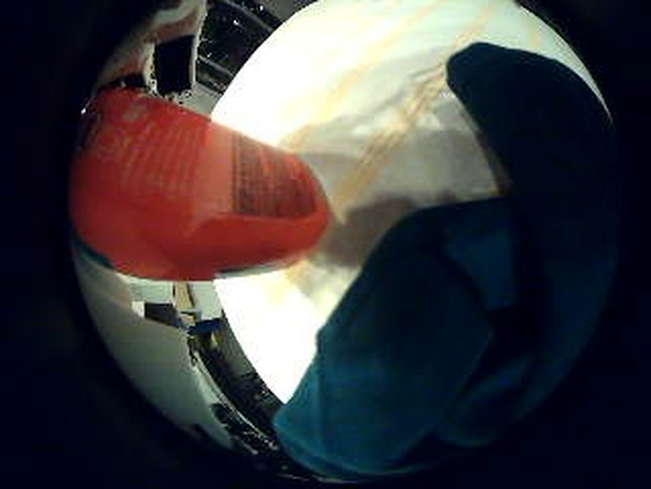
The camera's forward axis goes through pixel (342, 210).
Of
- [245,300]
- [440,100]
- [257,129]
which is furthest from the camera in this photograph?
[257,129]

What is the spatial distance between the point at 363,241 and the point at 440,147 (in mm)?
65

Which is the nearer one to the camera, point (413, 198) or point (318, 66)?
point (413, 198)

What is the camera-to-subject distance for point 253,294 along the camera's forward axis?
124 millimetres

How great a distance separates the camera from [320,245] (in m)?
0.094

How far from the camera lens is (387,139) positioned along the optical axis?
0.085 m

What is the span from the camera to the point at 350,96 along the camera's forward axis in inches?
4.14

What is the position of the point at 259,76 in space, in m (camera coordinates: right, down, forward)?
(-0.223, -0.320, 0.276)

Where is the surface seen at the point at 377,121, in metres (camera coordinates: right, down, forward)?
(0.019, -0.053, 0.090)

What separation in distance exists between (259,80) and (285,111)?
25.2cm

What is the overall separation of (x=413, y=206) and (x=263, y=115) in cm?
22.5

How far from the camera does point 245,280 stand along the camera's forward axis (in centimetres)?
13.3

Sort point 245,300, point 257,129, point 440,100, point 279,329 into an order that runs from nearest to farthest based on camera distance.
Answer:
1. point 440,100
2. point 279,329
3. point 245,300
4. point 257,129

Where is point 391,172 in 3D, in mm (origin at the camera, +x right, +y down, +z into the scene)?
(24, -17, 80)

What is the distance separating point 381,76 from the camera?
95 mm

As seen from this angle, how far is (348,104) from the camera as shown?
10.4cm

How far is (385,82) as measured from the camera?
0.304ft

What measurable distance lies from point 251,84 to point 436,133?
46.4cm

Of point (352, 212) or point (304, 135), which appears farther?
point (304, 135)

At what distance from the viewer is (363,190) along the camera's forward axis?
86 mm

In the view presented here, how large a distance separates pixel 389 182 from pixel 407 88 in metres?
0.069

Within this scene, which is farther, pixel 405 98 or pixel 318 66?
pixel 318 66

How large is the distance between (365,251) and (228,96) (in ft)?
2.735
